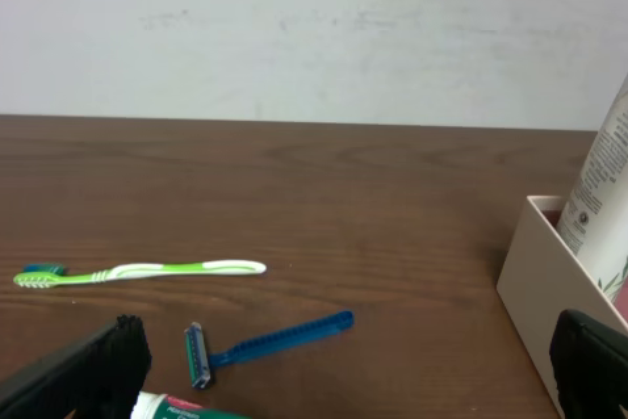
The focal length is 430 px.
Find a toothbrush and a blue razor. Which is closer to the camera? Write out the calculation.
Toothbrush: at (45, 275), depth ≈ 33.0 cm
Blue razor: at (267, 344), depth ≈ 29.0 cm
Depths: 29.0 < 33.0
Answer: blue razor
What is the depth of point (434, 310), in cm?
32.9
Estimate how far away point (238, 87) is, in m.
0.59
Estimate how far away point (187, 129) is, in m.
0.58
